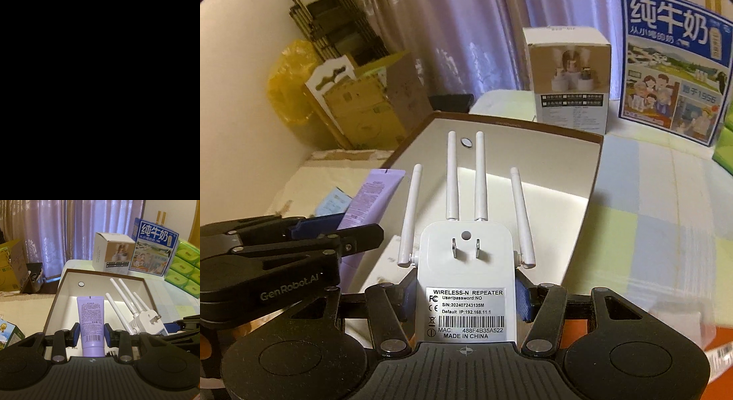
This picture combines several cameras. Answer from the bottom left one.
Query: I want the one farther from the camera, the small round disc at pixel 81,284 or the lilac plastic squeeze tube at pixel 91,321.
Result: The small round disc.
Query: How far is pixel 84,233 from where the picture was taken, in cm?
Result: Roughly 119.1 centimetres.
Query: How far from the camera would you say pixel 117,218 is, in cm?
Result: Roughly 106.7 centimetres.
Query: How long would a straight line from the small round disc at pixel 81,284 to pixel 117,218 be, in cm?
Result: Roughly 115.1 centimetres.
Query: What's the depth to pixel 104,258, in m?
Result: Roughly 0.424 metres.
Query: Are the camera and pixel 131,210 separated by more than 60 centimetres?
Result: Yes.
